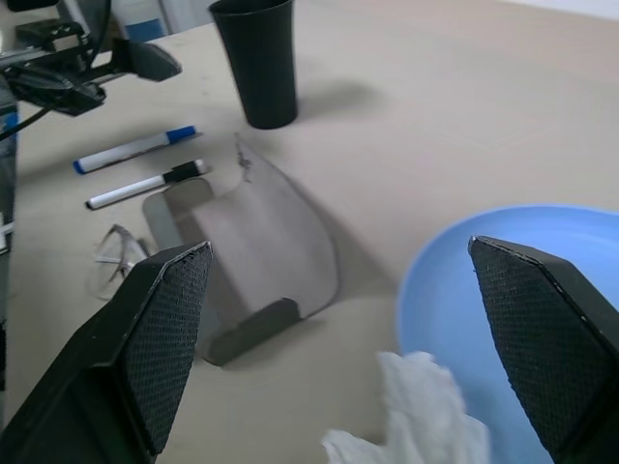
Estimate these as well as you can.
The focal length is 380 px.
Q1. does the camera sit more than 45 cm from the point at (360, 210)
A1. no

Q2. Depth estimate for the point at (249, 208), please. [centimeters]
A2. around 30.5 cm

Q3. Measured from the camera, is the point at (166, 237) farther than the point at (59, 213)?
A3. no

